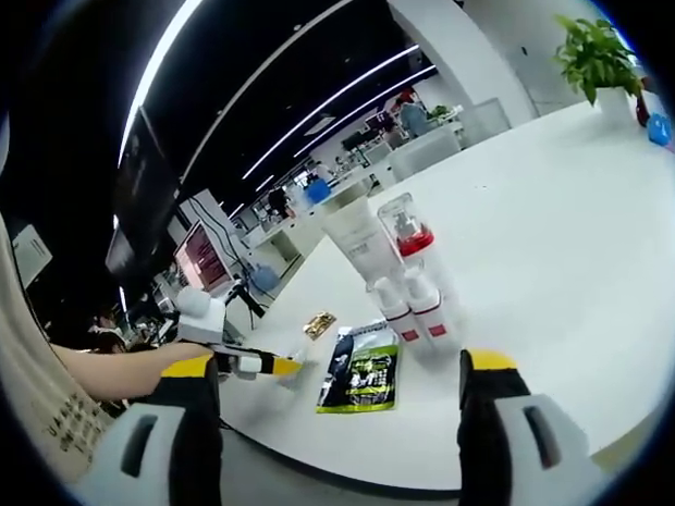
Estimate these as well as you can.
What's the difference between how far the spot at (382, 95) is and how far the red collar at (412, 238) is from the camera? No need to be exact. Don't use digits.
Answer:
Four hundred eighteen centimetres
does the green pouch at (367, 370) exceed 45 centimetres in distance from the camera
Answer:
No
How far do you reckon the red collar at (412, 238) is from the spot at (322, 121)? No need to be exact. Don't use digits.
Answer:
Five hundred seventy-one centimetres
At what distance from the camera does the white tube at (358, 241) appear? No need to be exact. Don't use digits.
Answer:
Twenty-four centimetres
What's the depth to the spot at (357, 98)? No need to be exact. Don't use digits.
Answer:
Four hundred fifty-four centimetres
By how much does the camera's distance to the spot at (322, 121) exceed its distance to the spot at (294, 232)? No need to be exact. Don't use digits.
Answer:
One hundred eighty-five centimetres
How far does the spot at (290, 400) lie from the point of view of this shot? No need to be exact. Don't use digits.
Answer:
Thirty centimetres
